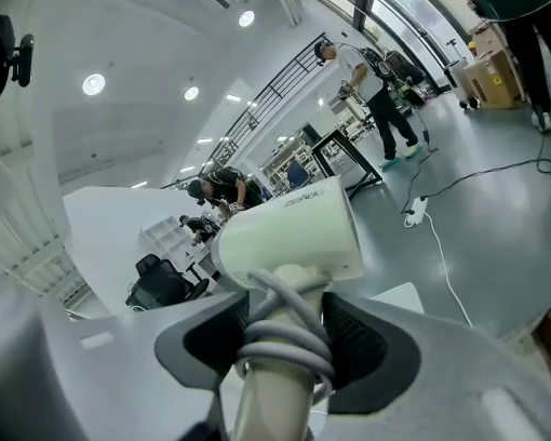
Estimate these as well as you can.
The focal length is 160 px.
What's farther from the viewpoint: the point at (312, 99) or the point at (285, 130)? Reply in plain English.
I'd go with the point at (285, 130).
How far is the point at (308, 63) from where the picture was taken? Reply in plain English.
389 cm from the camera.
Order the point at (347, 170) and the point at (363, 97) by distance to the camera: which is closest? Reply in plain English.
The point at (363, 97) is in front.
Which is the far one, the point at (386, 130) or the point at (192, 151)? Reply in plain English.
It's the point at (192, 151).
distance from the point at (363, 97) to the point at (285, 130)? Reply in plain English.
Around 536 cm.
